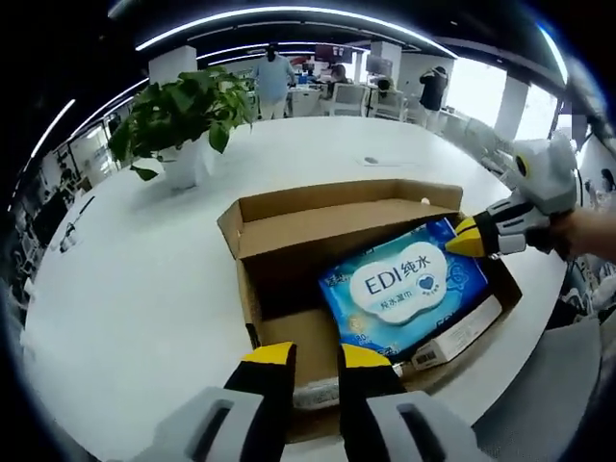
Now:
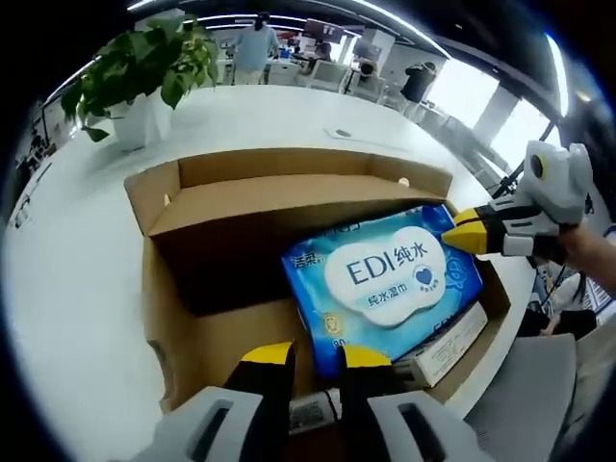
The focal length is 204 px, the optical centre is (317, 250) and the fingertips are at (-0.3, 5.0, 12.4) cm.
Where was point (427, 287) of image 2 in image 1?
[429, 291]
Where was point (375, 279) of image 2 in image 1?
[386, 289]
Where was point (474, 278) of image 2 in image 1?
[478, 278]
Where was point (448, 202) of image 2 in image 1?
[459, 213]
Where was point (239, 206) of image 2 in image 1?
[292, 236]
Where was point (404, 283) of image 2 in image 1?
[409, 290]
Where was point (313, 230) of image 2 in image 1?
[340, 257]
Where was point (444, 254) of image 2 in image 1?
[446, 262]
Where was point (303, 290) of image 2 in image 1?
[334, 301]
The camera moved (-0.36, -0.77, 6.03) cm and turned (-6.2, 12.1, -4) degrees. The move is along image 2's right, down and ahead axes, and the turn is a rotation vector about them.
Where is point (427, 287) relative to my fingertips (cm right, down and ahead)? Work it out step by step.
In image 1: (429, 291)
Lens distortion: too large to triangulate
Depth ≈ 14.4 cm
Right of the camera ≈ 8.8 cm
Down from the camera ≈ 2.9 cm
Offset = (right, down, depth) − fingertips = (8.8, 2.9, 14.4) − (-0.3, 5.0, 12.4) = (9.1, -2.1, 2.0) cm
Between the fingers? no
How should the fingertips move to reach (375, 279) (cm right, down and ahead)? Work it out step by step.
In image 1: (386, 289)
Lens distortion: too large to triangulate
Depth ≈ 14.4 cm
Right of the camera ≈ 4.3 cm
Down from the camera ≈ 2.1 cm
Offset = (right, down, depth) − fingertips = (4.3, 2.1, 14.4) − (-0.3, 5.0, 12.4) = (4.6, -2.9, 2.0) cm
Between the fingers? no
